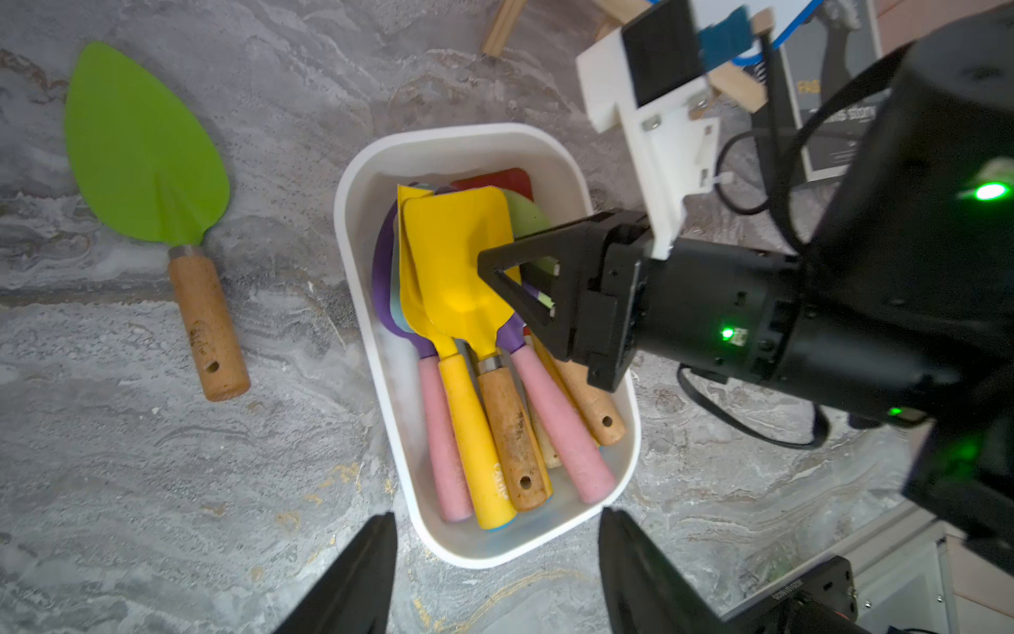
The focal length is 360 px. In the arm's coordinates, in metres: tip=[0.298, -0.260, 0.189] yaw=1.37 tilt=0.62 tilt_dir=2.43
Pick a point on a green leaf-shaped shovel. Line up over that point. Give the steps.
Green leaf-shaped shovel: pixel (146, 164)
Going straight down, the gripper lands at: (418, 415)
Offset right in the picture ≈ -0.159 m
Offset up in the picture ≈ 0.146 m
Picture right, in the arm's axes = (cos(yaw), sin(yaw)) = (cos(1.37), sin(1.37)) = (0.199, 0.980)
Picture up, in the arm's axes = (-sin(yaw), cos(yaw)) = (-0.980, 0.199)
Move = offset right × picture right + offset up × picture up = -0.159 × (0.199, 0.980) + 0.146 × (-0.980, 0.199) = (-0.175, -0.127) m
Target = tip + move = (0.298, -0.260) + (-0.175, -0.127) = (0.123, -0.387) m
Distance to move = √((-0.175)² + (-0.127)²) = 0.216 m
Already lined up (within 0.02 m)? 0.216 ≥ 0.02, so no
